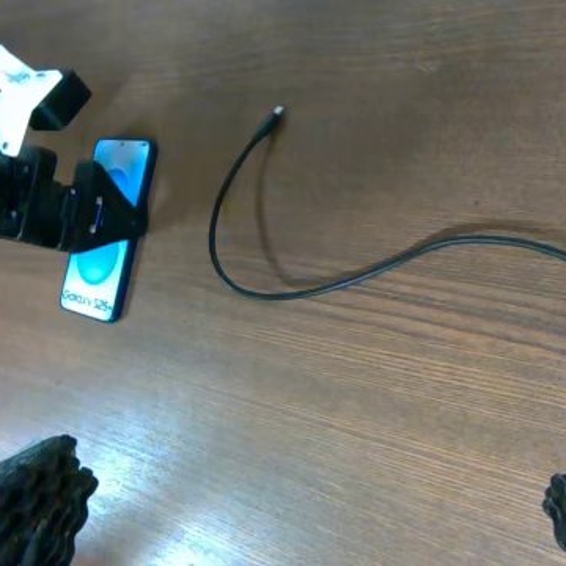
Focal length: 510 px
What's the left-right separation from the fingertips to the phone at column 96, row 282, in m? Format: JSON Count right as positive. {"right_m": -0.20}
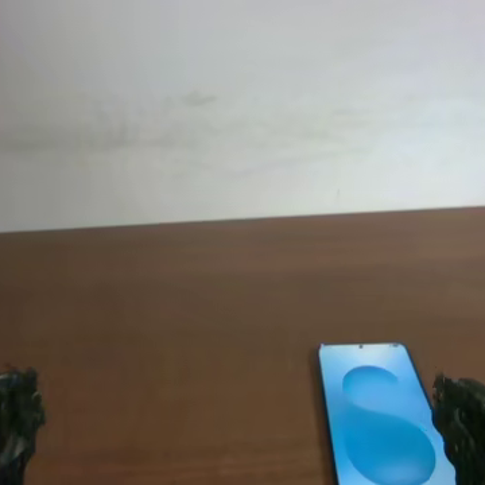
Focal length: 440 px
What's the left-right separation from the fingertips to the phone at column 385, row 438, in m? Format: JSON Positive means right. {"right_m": 0.09}
